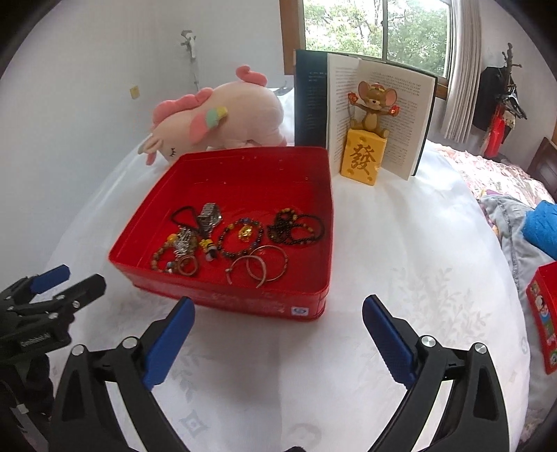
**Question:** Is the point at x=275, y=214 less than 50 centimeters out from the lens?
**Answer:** Yes.

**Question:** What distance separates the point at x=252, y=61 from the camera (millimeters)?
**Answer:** 1236 millimeters.

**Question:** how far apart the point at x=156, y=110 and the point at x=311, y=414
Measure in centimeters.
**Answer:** 52.0 centimeters.

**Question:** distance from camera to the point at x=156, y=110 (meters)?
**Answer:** 0.317 meters.

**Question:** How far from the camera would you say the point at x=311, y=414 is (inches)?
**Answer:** 5.6 inches.

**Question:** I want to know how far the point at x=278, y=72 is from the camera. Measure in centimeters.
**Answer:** 133.1 centimeters.

